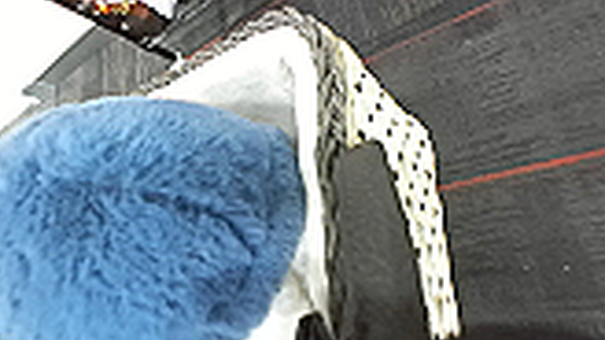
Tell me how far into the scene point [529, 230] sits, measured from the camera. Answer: 55.8 centimeters
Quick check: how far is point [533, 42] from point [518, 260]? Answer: 38.6 centimeters
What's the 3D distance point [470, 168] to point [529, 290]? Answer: 22.4 centimeters
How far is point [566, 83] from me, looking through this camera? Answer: 55.8 centimeters
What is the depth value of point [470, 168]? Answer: 61.6 centimeters
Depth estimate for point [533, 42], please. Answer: 59.0 centimeters
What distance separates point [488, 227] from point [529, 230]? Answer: 5.9 centimeters
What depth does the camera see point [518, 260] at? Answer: 56.0 centimeters
